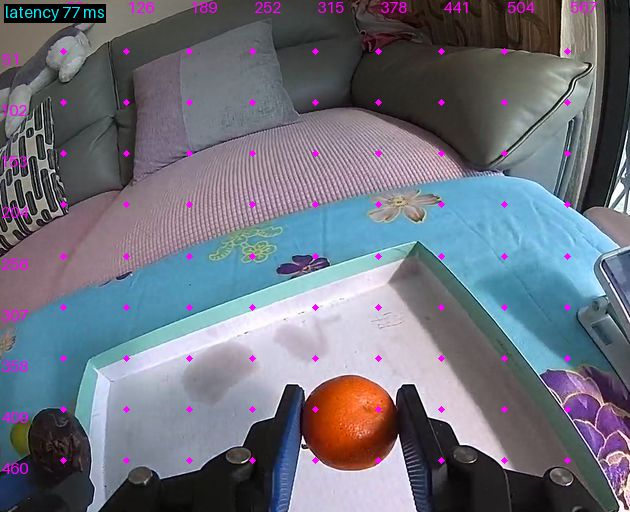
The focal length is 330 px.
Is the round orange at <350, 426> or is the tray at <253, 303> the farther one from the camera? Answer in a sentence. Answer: It's the tray.
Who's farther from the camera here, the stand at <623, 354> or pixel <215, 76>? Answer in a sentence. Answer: Pixel <215, 76> is further.
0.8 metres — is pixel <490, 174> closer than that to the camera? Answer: yes
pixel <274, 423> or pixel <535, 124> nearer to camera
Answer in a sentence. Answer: Pixel <274, 423> is in front.
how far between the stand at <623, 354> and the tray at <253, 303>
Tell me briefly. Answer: Approximately 0.281 metres.
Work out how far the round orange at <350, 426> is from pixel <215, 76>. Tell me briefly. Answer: Around 0.795 metres.
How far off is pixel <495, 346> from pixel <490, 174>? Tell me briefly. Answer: Just about 0.349 metres.
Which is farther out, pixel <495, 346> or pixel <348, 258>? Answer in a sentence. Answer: Pixel <348, 258> is the farther one.
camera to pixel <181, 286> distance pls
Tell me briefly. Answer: Depth: 0.315 metres.
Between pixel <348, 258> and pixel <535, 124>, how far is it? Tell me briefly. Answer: Somewhere around 0.373 metres.
